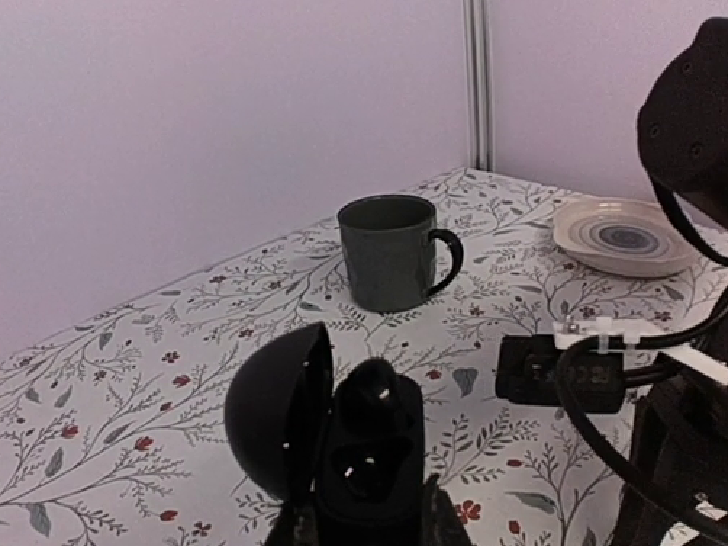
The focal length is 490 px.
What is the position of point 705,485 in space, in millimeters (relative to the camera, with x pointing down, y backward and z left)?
(80, -143, -127)

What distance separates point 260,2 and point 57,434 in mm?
502

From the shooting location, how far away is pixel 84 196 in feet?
1.492

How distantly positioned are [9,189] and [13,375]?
0.605ft

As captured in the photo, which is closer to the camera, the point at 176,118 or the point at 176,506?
the point at 176,506

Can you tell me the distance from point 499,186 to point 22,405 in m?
0.697

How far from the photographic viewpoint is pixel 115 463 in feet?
1.015

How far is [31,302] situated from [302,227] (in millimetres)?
359

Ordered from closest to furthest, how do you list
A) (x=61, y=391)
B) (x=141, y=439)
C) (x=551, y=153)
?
1. (x=141, y=439)
2. (x=61, y=391)
3. (x=551, y=153)

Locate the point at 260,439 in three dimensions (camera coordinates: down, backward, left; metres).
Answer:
(0.029, -0.082, 0.018)

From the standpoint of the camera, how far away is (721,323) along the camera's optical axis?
167 millimetres

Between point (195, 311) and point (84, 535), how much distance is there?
27.3 centimetres

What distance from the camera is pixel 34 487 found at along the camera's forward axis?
0.934 feet

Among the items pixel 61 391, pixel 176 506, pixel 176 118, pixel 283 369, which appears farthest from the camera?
pixel 176 118

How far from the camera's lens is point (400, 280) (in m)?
0.440

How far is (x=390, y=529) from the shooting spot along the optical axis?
3.12 inches

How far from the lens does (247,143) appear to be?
1.860ft

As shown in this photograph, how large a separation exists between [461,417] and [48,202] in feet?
1.430

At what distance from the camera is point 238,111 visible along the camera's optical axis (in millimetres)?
546

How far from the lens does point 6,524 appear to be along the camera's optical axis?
251mm

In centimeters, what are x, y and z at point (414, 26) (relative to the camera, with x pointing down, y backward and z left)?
(-37.3, -68.6, -7.6)

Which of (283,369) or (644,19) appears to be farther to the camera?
(644,19)
